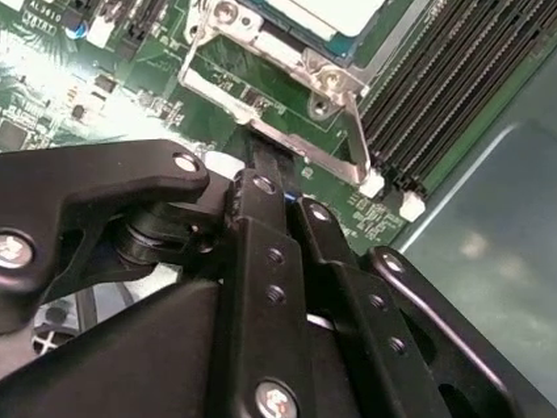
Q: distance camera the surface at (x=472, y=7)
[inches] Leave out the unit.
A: 7.8
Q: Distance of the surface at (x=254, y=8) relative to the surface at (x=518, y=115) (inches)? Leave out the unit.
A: 4.4
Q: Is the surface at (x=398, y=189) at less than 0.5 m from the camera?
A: Yes.
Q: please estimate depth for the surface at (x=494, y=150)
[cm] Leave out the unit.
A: 21.6
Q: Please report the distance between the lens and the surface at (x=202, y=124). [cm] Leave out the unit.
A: 20.7
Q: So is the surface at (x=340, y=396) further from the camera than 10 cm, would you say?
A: No.
